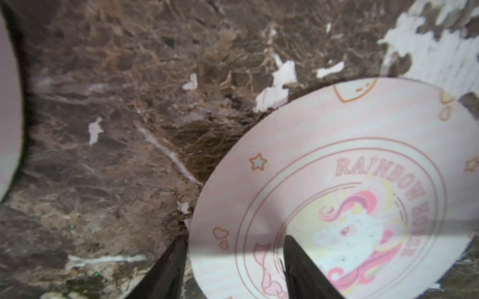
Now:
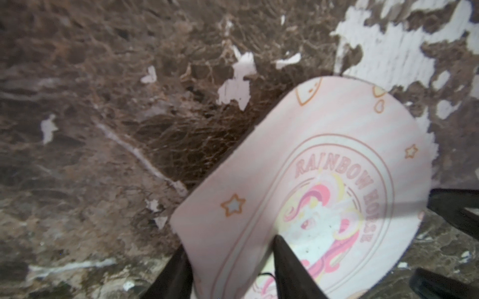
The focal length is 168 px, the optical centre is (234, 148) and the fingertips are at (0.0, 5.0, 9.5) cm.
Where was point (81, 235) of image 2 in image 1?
[116, 231]
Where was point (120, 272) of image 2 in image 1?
[148, 268]
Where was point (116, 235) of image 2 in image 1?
[147, 233]
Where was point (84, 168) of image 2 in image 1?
[124, 169]
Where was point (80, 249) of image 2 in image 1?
[114, 243]
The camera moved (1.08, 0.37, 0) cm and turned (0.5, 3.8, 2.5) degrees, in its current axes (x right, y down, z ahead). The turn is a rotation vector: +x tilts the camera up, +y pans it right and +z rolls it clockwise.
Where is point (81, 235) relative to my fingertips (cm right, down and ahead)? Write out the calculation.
Same point in image 1: (116, 231)
Lens distortion: small
Without the rotation = (116, 231) rotated by (-0.5, -3.8, -2.5) degrees = (102, 243)
Shift in x = 102 - 81 = 21 px
Pixels from centre = 102 - 234 = -132 px
Depth = (focal length × move right - pixels from centre × move ahead) / shift = (168 × 1.08 - (-132) × 0) / 21 = (181.44 - 0) / 21 = 181.44 / 21 = 8.6 cm
Right of the camera ≈ -7.9 cm
Down from the camera ≈ 4.2 cm
From the fingertips = (right, down, depth) - fingertips = (-7.9, 4.2, 8.6) - (0.0, 5.0, 9.5) = (-7.9, -0.8, -0.9) cm
Between the fingers? no
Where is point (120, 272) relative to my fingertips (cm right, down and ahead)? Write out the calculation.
Same point in image 1: (148, 268)
Lens distortion: small
Without the rotation = (148, 268) rotated by (-0.5, -3.8, -2.5) degrees = (138, 279)
Shift in x = 138 - 120 = 18 px
Pixels from centre = 138 - 234 = -96 px
Depth = (focal length × move right - pixels from centre × move ahead) / shift = (168 × 1.08 - (-96) × 0) / 18 = (181.44 - 0) / 18 = 181.44 / 18 = 10.1 cm
Right of the camera ≈ -6.9 cm
Down from the camera ≈ 7.0 cm
From the fingertips = (right, down, depth) - fingertips = (-6.9, 7.0, 10.1) - (0.0, 5.0, 9.5) = (-6.9, 2.0, 0.6) cm
Between the fingers? no
